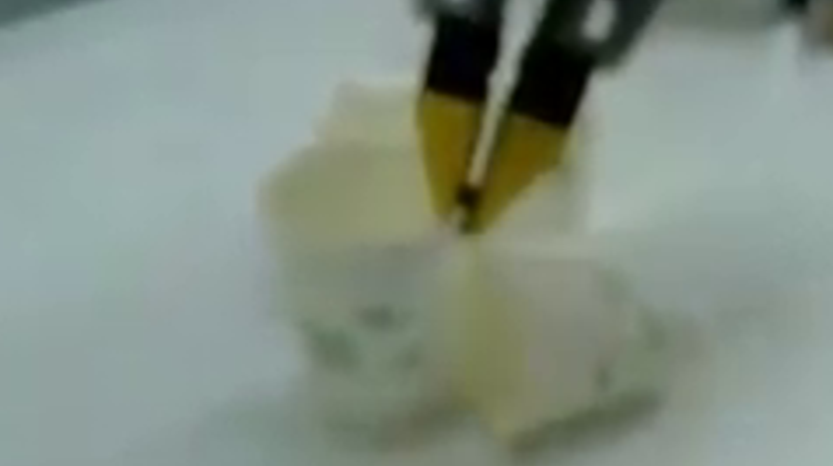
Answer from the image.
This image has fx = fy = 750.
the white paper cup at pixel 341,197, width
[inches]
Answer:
2.1 inches.
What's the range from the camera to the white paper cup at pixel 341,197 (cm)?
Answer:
27.4 centimeters.
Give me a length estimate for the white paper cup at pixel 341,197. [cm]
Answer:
10.9 centimeters.
